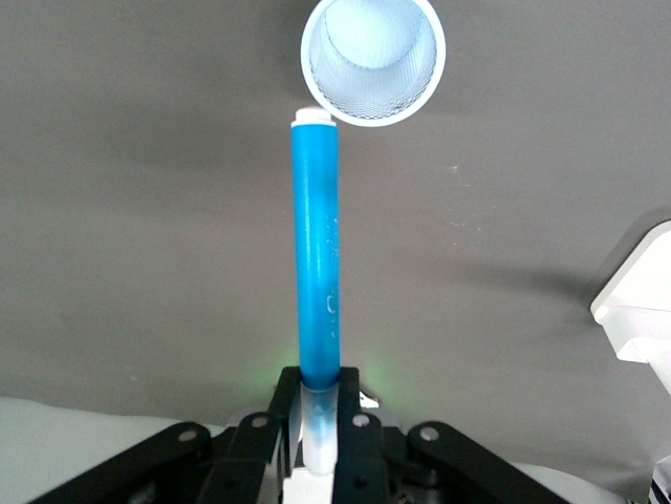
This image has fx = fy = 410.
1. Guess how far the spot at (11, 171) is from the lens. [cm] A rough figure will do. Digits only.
47
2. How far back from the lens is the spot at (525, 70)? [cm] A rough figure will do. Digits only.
34
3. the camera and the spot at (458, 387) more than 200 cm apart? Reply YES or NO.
NO
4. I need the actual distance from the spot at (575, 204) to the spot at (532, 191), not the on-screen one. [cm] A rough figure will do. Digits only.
5
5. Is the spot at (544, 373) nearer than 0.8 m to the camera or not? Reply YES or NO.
YES
